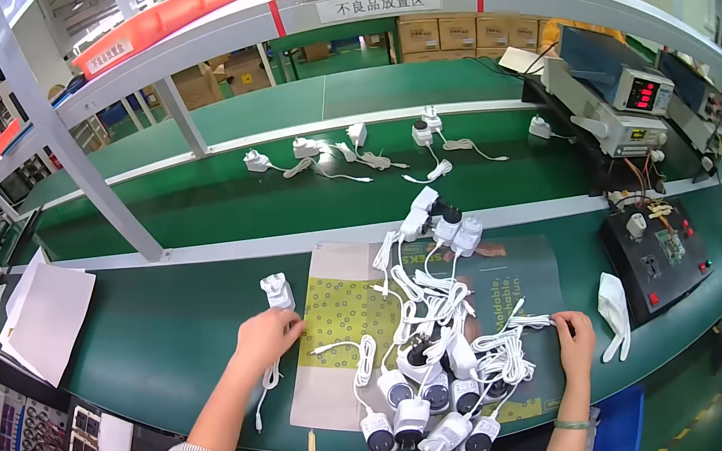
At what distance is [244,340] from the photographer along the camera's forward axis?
419 millimetres

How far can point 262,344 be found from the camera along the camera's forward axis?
41.1cm

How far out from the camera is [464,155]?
0.776 m

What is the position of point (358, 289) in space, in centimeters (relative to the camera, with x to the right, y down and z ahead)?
(-0.4, 11.8, 56.8)

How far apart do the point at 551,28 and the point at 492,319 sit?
1360mm

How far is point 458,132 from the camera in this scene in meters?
0.853

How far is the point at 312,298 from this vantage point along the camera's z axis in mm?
557

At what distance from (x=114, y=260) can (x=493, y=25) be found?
294.4 centimetres

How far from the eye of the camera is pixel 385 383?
427 millimetres

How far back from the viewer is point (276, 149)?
0.864m

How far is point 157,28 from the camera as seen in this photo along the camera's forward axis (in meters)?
0.341

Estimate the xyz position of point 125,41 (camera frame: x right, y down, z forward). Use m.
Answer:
(-0.368, -0.301, 0.318)

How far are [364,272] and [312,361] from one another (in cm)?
19.5

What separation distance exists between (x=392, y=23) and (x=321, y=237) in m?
2.430

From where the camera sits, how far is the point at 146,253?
66.0cm

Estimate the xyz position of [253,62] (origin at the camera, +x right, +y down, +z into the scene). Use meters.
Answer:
(-1.011, -1.602, 2.587)
